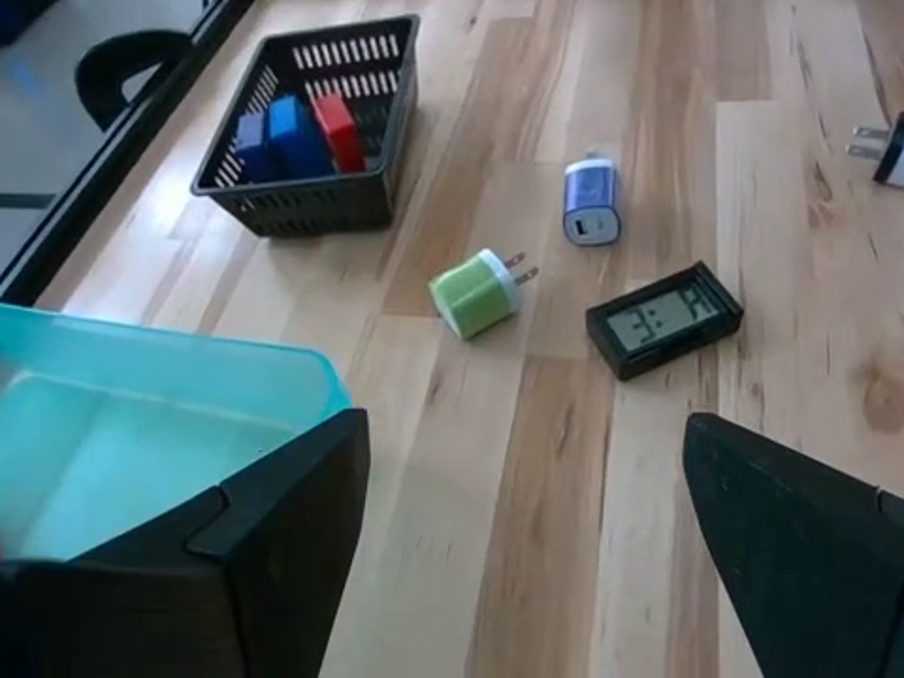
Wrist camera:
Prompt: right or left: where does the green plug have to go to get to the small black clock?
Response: Right

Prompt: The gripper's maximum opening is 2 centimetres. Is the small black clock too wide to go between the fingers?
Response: Yes

